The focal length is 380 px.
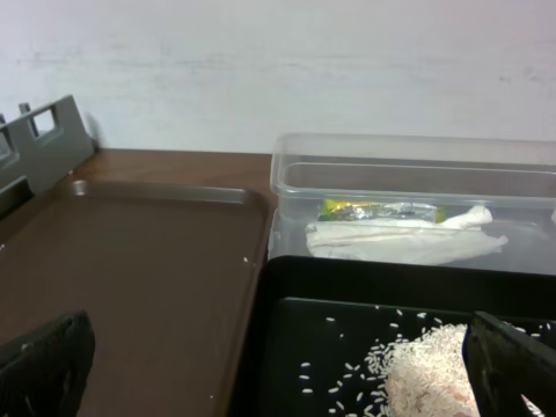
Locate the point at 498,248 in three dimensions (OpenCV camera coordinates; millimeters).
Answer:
(223, 40, 381)

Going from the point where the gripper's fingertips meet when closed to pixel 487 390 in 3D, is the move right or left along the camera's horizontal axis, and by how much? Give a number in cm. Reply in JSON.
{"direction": "right", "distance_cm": 5.1}

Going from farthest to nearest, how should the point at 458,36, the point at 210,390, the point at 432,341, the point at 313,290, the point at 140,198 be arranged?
the point at 458,36, the point at 140,198, the point at 313,290, the point at 432,341, the point at 210,390

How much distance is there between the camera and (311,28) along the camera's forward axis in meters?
0.527

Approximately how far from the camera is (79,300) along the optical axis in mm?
325

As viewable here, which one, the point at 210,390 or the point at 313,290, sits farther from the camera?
the point at 313,290

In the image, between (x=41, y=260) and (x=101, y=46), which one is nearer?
(x=41, y=260)

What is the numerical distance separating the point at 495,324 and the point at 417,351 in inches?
8.68

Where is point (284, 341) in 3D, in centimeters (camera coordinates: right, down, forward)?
(0.5, 10.5, 29.7)

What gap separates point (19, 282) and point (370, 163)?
1.243 ft

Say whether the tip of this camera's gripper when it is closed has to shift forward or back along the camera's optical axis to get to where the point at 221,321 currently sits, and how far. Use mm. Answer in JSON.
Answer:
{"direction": "forward", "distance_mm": 211}

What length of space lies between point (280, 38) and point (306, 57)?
0.045 meters

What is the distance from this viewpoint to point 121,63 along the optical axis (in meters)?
0.567

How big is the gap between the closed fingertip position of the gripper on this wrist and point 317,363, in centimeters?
20.3

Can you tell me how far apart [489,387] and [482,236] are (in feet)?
1.130

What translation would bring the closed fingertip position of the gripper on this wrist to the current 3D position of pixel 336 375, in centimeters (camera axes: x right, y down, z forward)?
(4.3, 8.6, 17.5)

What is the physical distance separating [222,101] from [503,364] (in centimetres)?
55.8

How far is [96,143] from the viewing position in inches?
25.03

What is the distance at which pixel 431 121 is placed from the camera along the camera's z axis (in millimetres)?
581

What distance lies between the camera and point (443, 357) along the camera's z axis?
11.04 inches

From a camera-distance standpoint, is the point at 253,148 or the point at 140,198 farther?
the point at 253,148

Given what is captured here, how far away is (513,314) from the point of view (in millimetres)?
319

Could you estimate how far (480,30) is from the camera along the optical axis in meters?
0.513

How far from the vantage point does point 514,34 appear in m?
0.513

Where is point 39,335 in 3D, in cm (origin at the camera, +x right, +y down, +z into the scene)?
(-4.8, 2.6, 7.5)

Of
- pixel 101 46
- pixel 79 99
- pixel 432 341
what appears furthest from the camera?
pixel 79 99

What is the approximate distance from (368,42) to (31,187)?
0.496 meters
